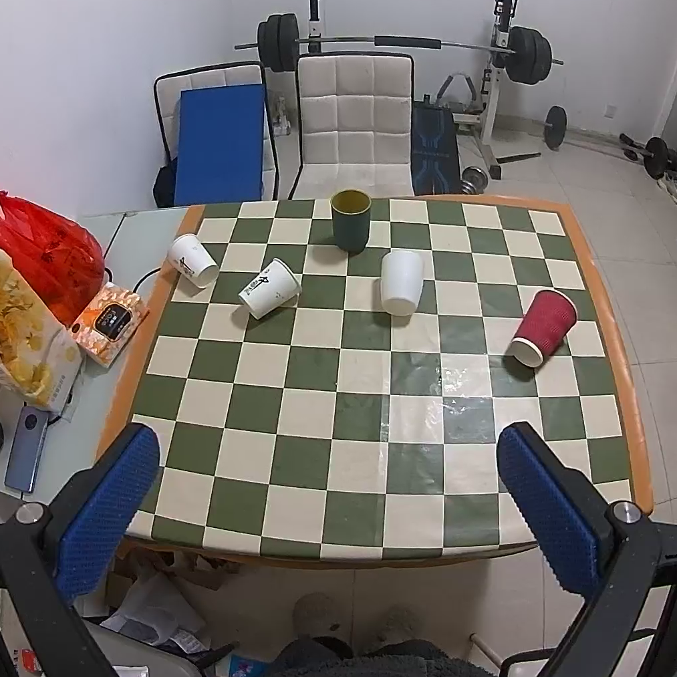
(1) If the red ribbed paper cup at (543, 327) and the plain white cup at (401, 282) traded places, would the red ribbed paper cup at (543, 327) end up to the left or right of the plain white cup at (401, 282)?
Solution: Left
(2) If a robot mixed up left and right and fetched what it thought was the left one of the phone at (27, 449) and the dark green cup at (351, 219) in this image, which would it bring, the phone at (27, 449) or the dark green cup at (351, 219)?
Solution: The dark green cup
